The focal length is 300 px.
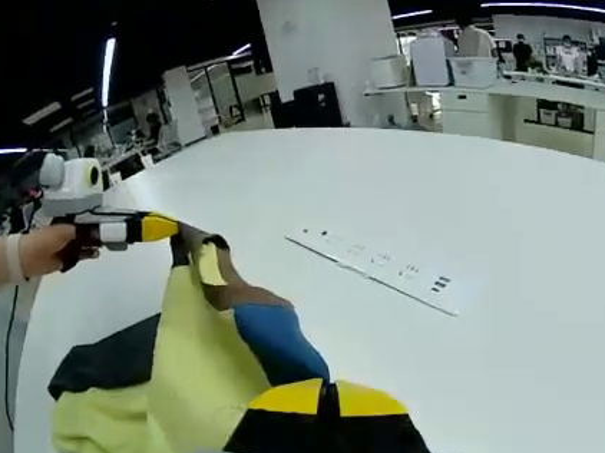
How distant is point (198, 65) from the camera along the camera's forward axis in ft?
16.42

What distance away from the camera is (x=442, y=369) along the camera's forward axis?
0.21 metres

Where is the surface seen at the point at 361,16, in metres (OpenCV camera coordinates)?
(0.548, -2.102, 2.442)

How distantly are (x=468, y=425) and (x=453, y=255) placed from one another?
0.699 ft

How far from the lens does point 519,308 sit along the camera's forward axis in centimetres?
23.2

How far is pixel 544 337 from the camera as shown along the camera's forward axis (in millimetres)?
193

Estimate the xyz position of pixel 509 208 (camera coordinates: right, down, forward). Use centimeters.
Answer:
(31.7, -3.1, 38.6)

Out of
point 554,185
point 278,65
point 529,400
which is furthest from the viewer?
point 278,65

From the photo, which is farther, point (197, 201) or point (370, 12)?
point (370, 12)

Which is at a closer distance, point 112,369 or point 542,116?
point 112,369

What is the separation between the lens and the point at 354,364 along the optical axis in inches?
9.50

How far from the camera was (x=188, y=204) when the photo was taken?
75.2 cm

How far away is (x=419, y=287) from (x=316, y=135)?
35.75 inches

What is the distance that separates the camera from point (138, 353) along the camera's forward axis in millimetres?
303

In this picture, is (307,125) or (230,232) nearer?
(230,232)

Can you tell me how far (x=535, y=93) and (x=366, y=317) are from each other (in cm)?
207.1

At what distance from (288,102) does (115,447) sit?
9.663 ft

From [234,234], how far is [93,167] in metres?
0.28

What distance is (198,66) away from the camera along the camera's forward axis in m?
5.02

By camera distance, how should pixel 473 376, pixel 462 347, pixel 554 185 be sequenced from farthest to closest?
pixel 554 185 → pixel 462 347 → pixel 473 376

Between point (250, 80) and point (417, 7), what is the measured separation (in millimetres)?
3510

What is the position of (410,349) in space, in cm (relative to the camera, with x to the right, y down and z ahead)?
(9.4, 10.8, 23.9)

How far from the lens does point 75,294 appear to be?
0.49 meters
